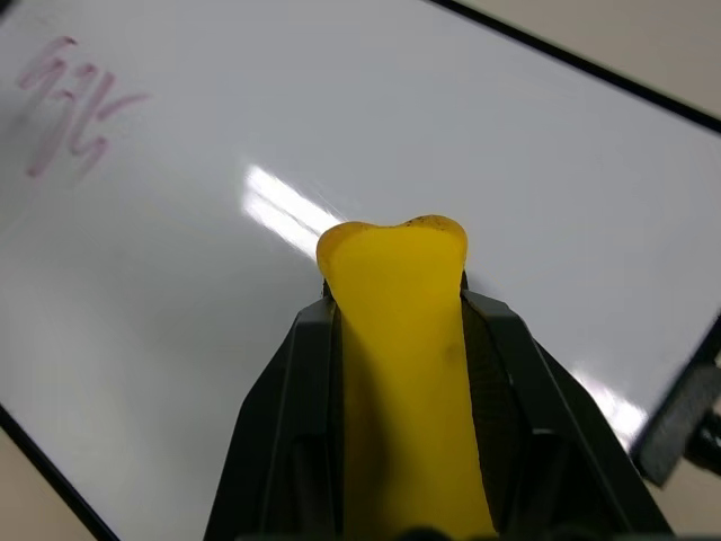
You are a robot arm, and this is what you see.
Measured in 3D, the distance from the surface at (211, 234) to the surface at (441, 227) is 82mm.
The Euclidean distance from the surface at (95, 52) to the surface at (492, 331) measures 188mm.
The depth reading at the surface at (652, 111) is 138mm.
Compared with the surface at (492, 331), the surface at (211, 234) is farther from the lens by 69mm.
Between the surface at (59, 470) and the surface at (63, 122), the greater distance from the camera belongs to the surface at (63, 122).
